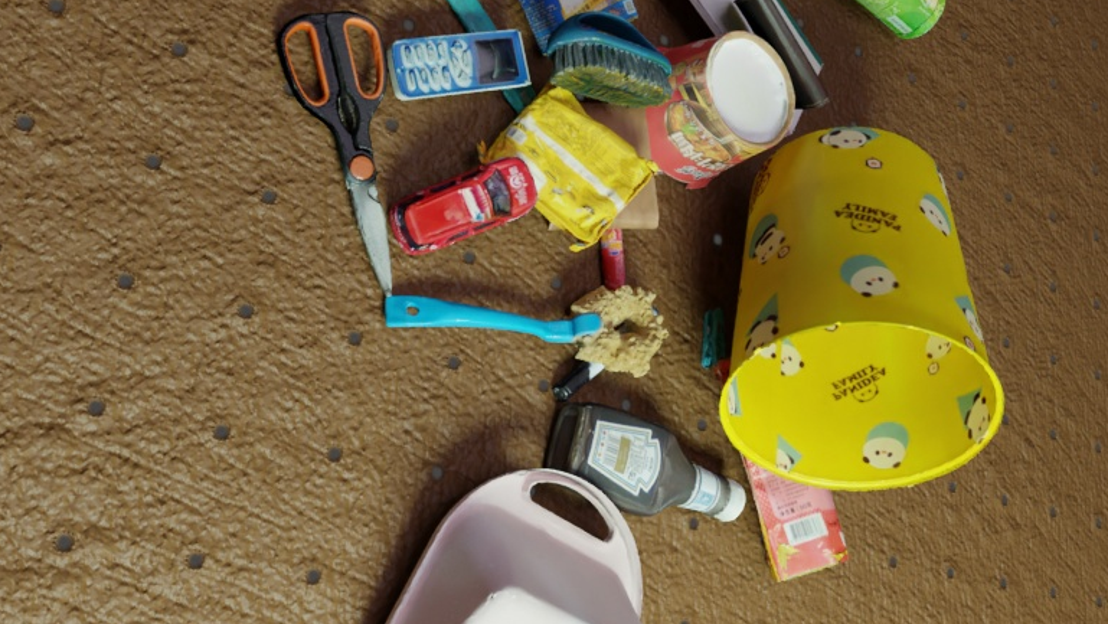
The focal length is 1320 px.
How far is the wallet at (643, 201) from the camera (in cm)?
115.7
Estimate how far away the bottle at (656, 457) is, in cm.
113.0
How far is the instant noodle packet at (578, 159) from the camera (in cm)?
111.4
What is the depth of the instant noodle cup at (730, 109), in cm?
121.4
